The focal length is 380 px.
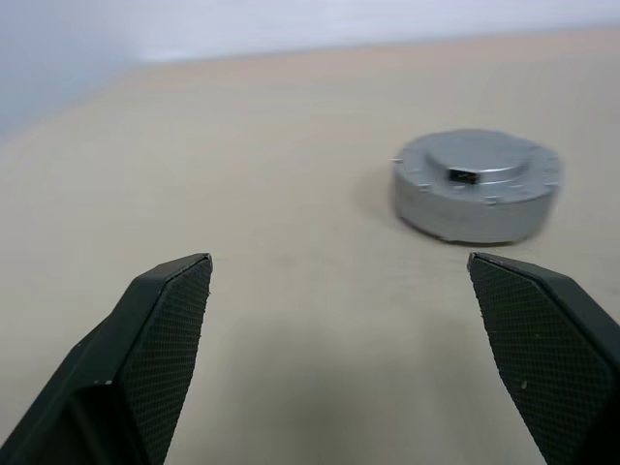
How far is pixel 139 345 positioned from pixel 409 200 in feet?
0.523

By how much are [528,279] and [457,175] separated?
0.384 feet

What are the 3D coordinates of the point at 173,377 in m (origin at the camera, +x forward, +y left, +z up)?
(0.073, 0.026, -0.028)

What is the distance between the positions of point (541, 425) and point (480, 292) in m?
0.034

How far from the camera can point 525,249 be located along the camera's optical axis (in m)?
0.181

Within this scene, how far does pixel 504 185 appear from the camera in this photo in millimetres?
179

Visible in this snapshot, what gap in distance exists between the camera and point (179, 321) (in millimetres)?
77

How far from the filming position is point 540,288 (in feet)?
0.237

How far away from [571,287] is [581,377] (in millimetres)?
18

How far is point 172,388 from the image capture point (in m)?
0.072

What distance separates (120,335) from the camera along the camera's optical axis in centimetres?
6.1

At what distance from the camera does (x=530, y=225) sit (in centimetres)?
17.9

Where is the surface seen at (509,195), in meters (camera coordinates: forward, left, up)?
(0.173, -0.091, 0.018)

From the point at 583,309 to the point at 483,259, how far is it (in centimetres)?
3.2

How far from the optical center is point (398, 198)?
20.4 cm

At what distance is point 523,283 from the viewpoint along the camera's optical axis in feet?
0.253

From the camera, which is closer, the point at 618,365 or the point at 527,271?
the point at 618,365

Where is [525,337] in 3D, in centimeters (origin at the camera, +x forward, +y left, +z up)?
(7.6, -4.3, -2.1)
